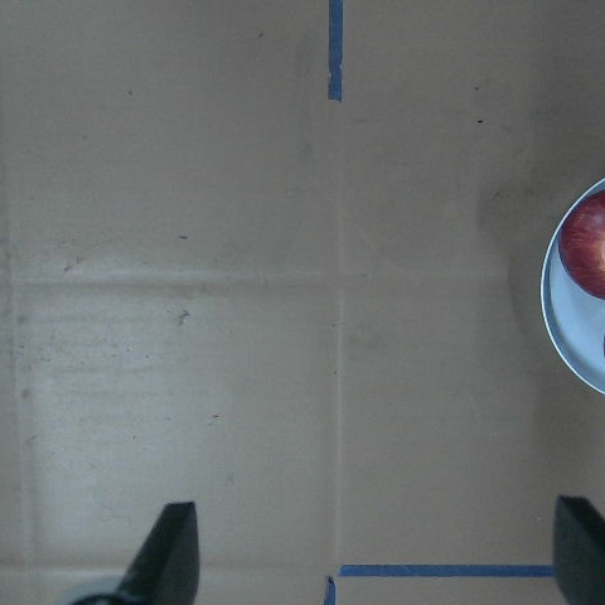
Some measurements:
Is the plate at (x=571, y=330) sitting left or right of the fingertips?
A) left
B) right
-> B
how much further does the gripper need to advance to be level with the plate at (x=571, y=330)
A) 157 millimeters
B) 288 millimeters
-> B
